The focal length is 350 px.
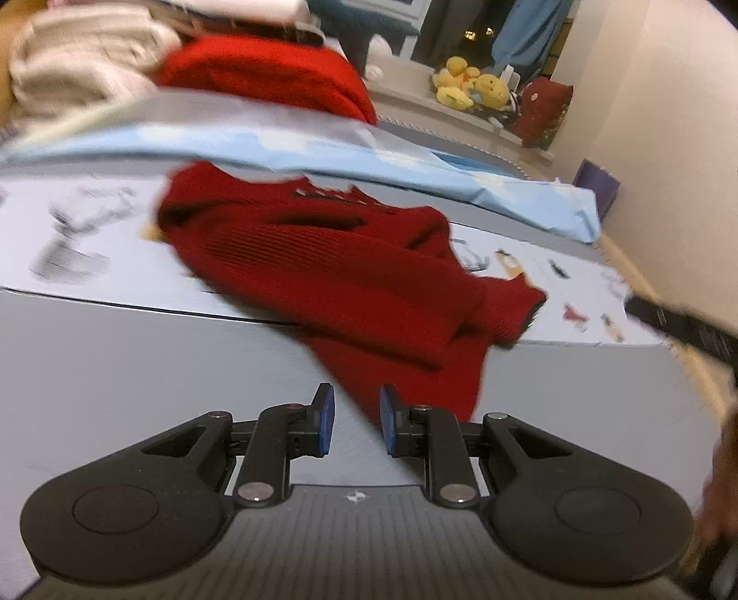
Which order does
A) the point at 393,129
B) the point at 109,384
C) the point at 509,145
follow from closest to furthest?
the point at 109,384 < the point at 393,129 < the point at 509,145

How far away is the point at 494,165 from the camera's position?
1244 millimetres

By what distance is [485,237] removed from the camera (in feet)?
2.31

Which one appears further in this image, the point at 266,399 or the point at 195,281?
the point at 195,281

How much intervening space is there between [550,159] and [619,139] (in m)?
0.41

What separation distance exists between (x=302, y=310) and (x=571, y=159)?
165.3 cm

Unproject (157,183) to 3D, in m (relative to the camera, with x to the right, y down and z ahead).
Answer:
(-0.368, -0.228, 0.523)

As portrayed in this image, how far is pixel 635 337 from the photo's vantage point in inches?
24.32

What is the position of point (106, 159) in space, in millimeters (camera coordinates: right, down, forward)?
(-554, -326, 549)

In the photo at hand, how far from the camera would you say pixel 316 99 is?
735 millimetres

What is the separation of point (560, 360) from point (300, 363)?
0.40m

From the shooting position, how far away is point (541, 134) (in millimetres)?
1310

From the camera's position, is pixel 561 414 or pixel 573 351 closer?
pixel 561 414

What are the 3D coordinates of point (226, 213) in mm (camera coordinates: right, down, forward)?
(-176, -125, 422)

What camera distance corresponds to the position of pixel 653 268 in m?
1.03

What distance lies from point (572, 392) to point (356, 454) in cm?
34.4

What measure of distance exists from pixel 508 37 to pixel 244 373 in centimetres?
221.7

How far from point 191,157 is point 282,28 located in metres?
0.45

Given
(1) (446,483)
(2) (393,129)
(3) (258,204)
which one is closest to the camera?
(1) (446,483)

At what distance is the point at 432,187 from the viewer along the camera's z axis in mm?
783

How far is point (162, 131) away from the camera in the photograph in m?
0.62

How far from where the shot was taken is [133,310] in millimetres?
327

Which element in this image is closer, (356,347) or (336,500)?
(336,500)
